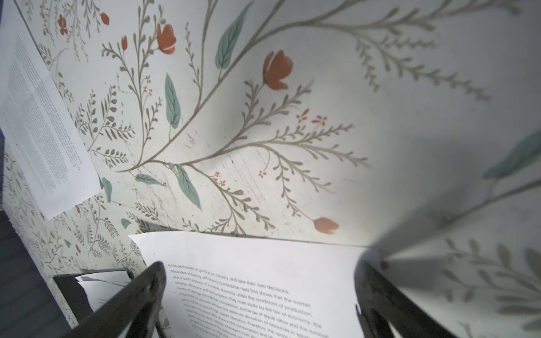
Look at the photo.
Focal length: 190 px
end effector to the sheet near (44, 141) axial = 185 millimetres.
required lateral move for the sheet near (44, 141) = Left.
